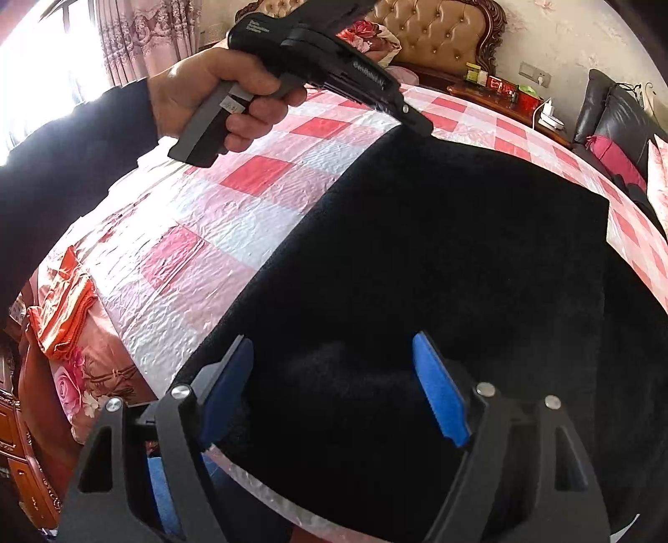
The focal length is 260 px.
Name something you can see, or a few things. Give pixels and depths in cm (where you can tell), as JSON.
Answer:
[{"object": "black pants", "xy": [439, 259], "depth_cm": 15.4}, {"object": "tufted headboard", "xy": [434, 33]}, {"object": "red-and-white checked table", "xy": [234, 196], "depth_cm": 21.8}]

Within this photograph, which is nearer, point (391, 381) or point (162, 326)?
point (391, 381)

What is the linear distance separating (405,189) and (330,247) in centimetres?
7.9

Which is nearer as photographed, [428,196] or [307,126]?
[428,196]

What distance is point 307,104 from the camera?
34.3cm

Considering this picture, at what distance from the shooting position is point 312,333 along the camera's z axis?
0.439 feet

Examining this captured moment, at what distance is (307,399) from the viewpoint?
0.115 meters

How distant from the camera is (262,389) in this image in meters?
0.118

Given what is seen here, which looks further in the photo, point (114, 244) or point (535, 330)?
point (114, 244)

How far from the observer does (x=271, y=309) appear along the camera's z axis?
13.9 cm

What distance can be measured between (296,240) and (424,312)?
90 millimetres

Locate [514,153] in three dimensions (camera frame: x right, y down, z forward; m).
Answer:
(0.243, -0.166, 0.257)

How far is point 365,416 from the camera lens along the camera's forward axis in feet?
0.359

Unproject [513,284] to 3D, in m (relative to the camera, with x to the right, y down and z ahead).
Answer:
(0.118, 0.005, 0.141)

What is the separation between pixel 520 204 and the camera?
0.561ft

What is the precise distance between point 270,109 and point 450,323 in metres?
0.188

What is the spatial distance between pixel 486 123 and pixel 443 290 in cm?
35.7

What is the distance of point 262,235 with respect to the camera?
189 mm
